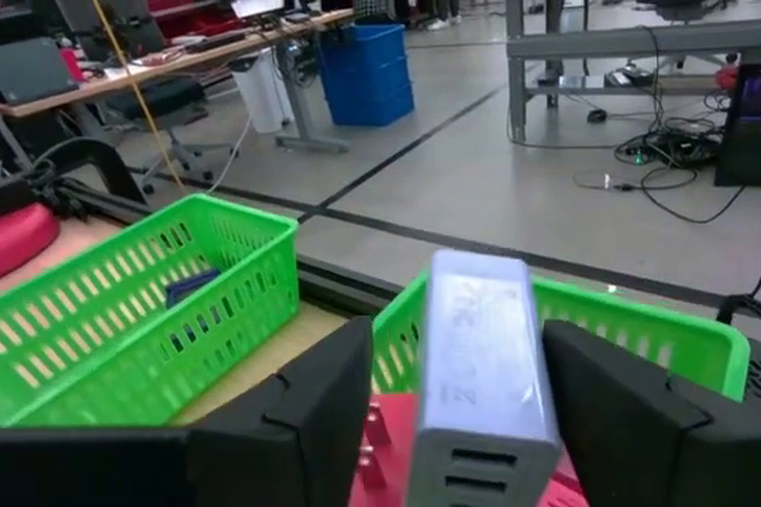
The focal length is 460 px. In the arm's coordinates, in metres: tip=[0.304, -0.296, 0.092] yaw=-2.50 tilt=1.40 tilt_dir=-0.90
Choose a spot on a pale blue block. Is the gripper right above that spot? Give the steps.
Pale blue block: at (479, 358)
Spot straight below the gripper: (454, 334)
Gap right in the picture ≈ 0.004 m
Gap up in the picture ≈ -0.019 m
Picture right, in the arm's axes = (cos(yaw), sin(yaw)) = (cos(-2.50), sin(-2.50)) = (-0.801, -0.598)
Picture up, in the arm's axes = (-sin(yaw), cos(yaw)) = (0.598, -0.801)
Move = gap right × picture right + gap up × picture up = 0.004 × (-0.801, -0.598) + (-0.019) × (0.598, -0.801) = (-0.015, 0.013) m
Target = tip + move = (0.304, -0.296) + (-0.015, 0.013) = (0.289, -0.283) m
Distance to move = √((-0.015)² + 0.013²) = 0.01985 m
Lined up (within 0.02 m)? 0.01985 < 0.02, so yes
